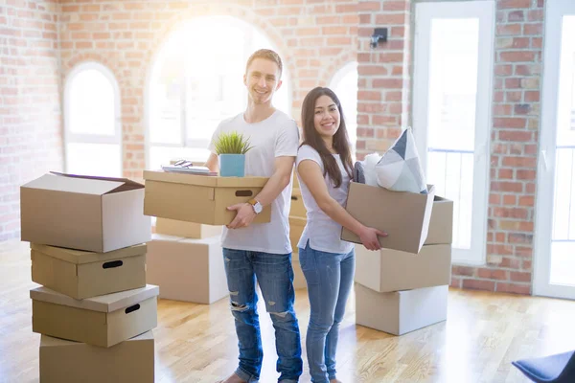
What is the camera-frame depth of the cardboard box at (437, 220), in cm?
399.0
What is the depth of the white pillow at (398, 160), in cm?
288.3
